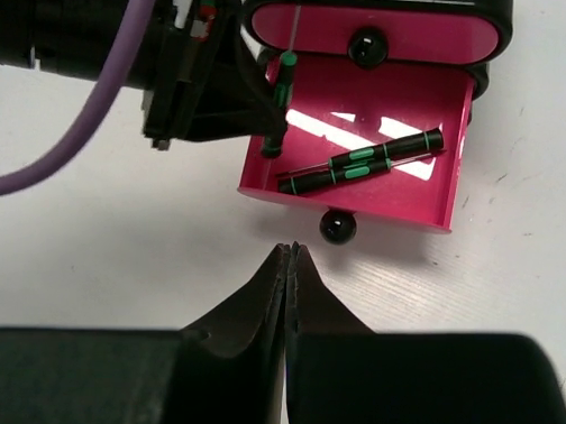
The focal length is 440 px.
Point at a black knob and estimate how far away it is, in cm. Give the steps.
Position in the image: (368, 47)
Endpoints: (348, 48), (388, 48)
Apparent size = 388 - 348 = 40 px
Actual size ≈ 2.8 cm
Distance from the camera = focal length × actual size / apparent size = 440 × 2.8 / 40 = 30.8 cm
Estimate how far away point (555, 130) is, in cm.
44.3
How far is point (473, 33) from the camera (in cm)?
30.2
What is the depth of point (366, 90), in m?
0.395
